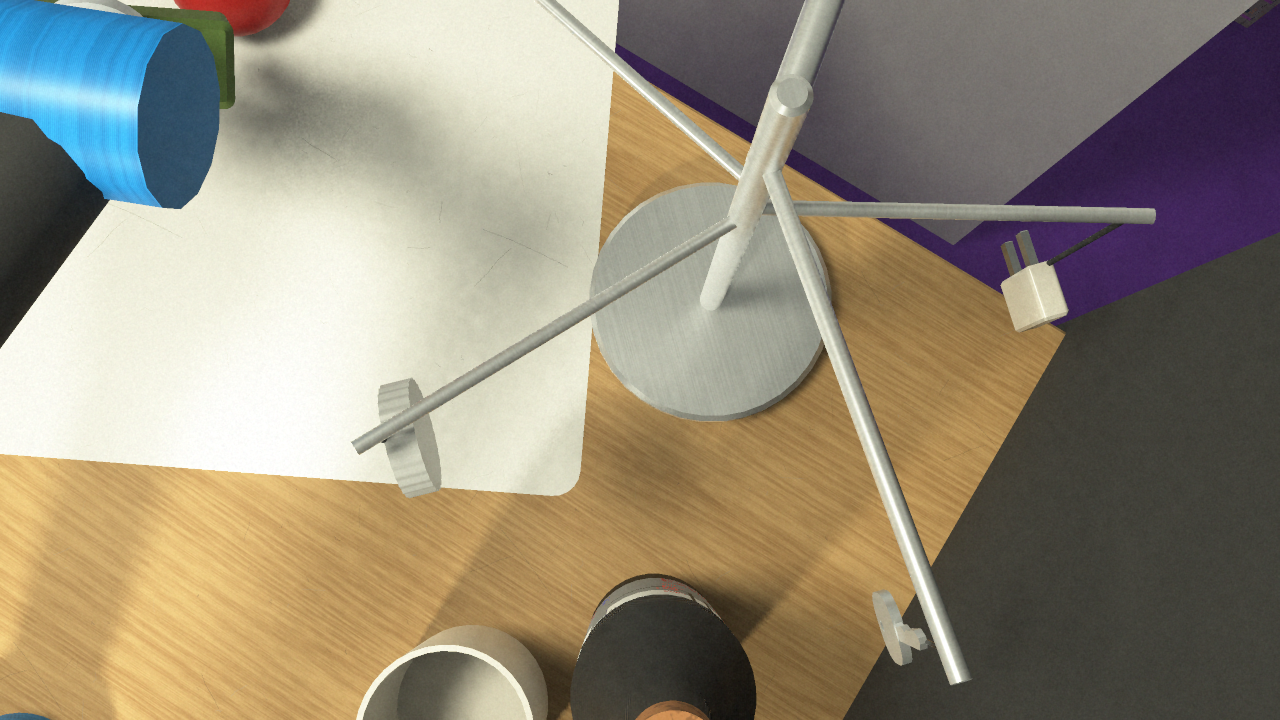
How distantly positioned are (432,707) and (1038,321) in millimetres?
387

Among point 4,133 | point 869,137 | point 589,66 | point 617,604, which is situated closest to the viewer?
point 4,133

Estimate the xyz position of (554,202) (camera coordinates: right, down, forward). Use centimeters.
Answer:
(-5.2, -9.5, 66.9)

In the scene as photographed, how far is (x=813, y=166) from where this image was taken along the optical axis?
151.6 centimetres

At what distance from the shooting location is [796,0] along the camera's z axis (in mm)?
1143

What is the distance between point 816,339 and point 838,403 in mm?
41

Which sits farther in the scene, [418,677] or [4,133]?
[418,677]

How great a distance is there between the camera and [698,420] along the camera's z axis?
0.642m

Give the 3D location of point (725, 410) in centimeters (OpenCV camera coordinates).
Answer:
(4.9, 2.9, 64.0)

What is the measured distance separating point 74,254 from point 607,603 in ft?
1.268

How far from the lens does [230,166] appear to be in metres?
0.670

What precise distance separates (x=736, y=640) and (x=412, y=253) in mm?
327

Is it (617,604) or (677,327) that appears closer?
(617,604)

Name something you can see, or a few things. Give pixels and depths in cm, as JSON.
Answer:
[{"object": "plug", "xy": [1031, 287], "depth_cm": 52.1}, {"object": "cap", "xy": [410, 441], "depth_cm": 42.9}]

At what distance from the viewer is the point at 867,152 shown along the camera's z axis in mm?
1387

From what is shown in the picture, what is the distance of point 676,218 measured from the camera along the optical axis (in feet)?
2.146

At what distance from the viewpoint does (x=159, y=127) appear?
36.2 centimetres

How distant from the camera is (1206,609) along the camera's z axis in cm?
34.0
